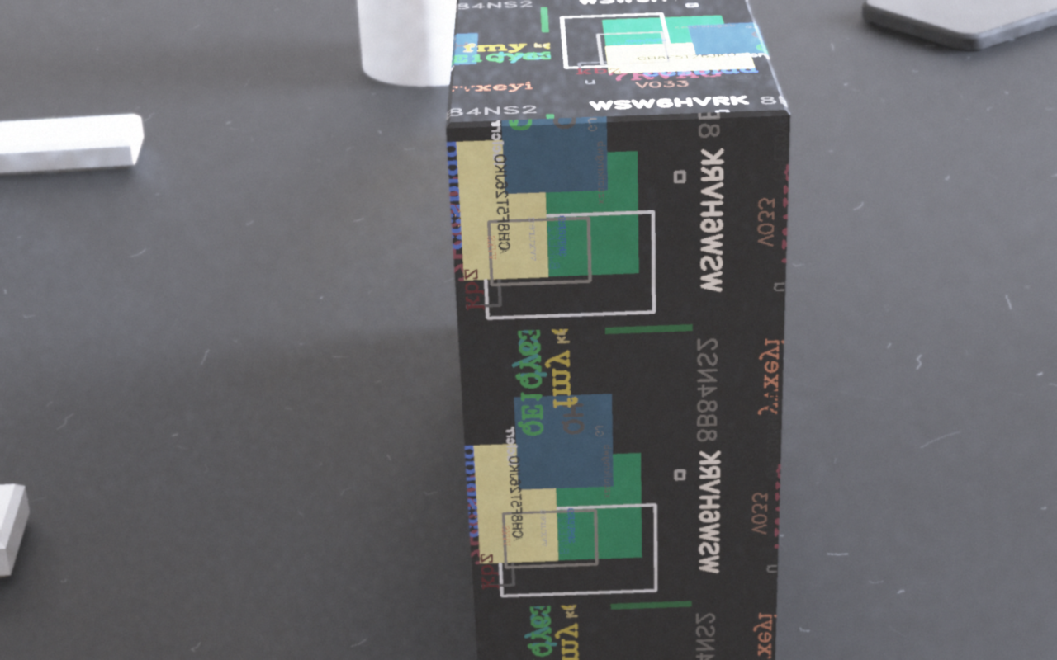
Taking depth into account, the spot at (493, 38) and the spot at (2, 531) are 8 inches apart.
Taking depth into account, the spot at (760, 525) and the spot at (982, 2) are 21 inches apart.
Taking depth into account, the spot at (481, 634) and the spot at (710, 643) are 2 inches apart.
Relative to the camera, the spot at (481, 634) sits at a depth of 15 inches.
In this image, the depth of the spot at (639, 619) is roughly 15 inches.
